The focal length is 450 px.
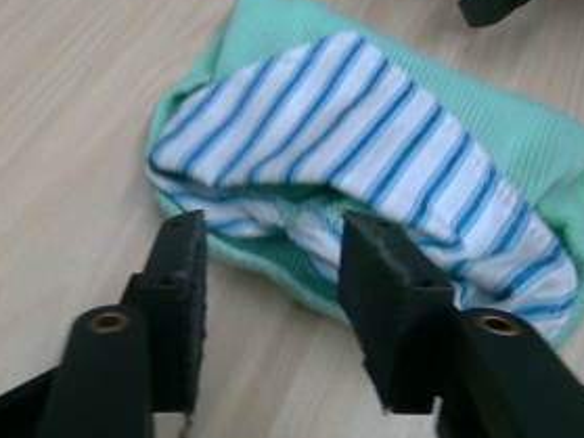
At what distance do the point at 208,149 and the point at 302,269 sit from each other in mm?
56

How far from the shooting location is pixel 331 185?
0.15 m

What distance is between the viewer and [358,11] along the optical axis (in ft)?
0.78

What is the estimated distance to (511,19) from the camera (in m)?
0.25

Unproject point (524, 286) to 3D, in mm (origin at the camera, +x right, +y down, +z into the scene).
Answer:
(73, 21, 155)

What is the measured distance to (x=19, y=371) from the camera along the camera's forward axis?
0.471 ft

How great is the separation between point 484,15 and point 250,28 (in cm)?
10.3

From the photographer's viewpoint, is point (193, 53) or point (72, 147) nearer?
point (72, 147)

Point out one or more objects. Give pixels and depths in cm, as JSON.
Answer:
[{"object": "striped cloth", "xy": [377, 147], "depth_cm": 15.7}]

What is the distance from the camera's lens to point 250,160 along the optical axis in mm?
163

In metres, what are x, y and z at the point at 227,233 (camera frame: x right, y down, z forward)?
(-0.024, 0.005, 0.166)

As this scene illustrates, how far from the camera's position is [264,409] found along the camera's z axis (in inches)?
5.96

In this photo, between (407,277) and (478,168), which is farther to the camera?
(478,168)

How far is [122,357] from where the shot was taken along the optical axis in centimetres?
5.9

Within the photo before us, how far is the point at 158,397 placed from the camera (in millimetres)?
74

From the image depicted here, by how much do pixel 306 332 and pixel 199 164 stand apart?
72 millimetres

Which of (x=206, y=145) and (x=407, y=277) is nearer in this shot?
(x=407, y=277)
